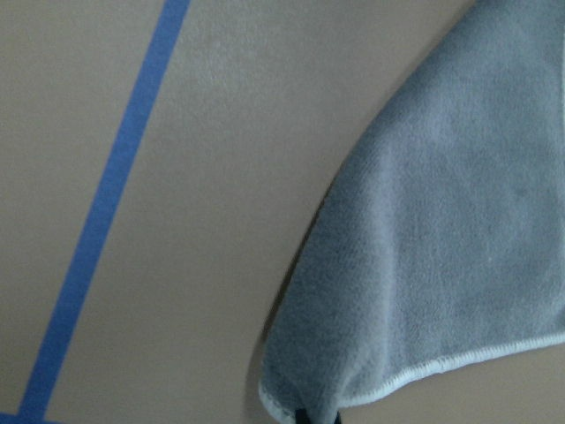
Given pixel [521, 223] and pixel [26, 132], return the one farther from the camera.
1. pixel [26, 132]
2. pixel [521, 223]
2. pixel [521, 223]
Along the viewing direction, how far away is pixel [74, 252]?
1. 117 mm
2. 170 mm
2. 170 mm
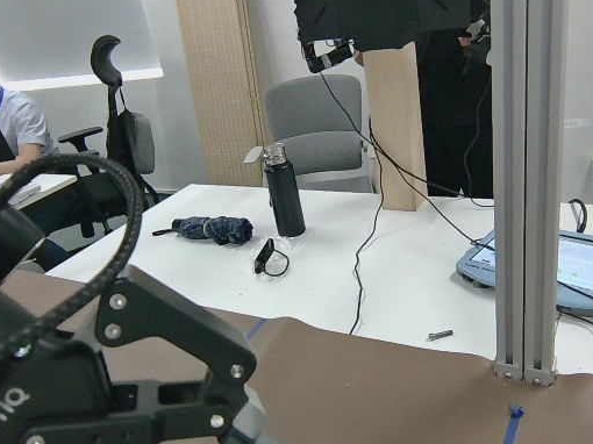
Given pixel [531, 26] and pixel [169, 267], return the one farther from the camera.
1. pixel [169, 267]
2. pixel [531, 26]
1. pixel [169, 267]
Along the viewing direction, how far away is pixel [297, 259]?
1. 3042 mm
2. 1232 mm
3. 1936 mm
2. 1232 mm
